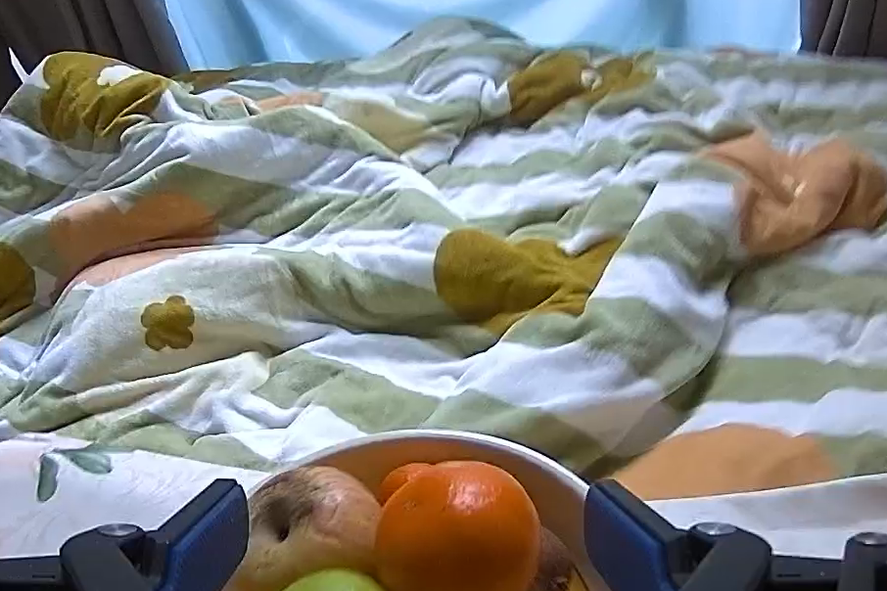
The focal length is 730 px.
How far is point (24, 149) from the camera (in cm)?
102.9
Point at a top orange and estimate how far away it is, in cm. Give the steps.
Location: (458, 543)
Endpoints: (373, 545), (541, 545)
Apparent size = 541 - 373 = 168 px
Physical size ≈ 5.5 cm
Distance = focal length × physical size / apparent size = 730 × 5.5 / 168 = 23.9 cm
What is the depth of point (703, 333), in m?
0.597
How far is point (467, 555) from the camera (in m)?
0.217
